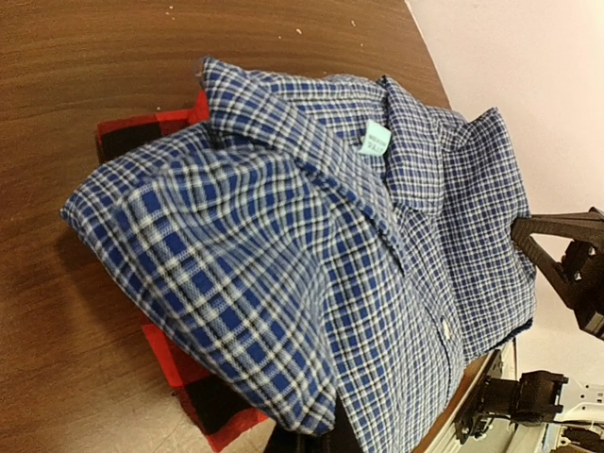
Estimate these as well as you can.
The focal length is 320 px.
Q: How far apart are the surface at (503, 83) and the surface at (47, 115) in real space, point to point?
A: approximately 63.0 centimetres
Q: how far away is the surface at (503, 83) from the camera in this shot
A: approximately 45.3 centimetres
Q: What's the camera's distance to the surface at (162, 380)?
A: approximately 17.4 centimetres
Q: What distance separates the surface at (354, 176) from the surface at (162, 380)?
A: approximately 16.8 centimetres
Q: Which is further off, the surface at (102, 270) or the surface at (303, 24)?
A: the surface at (303, 24)
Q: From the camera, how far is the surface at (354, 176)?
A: approximately 12.5 centimetres
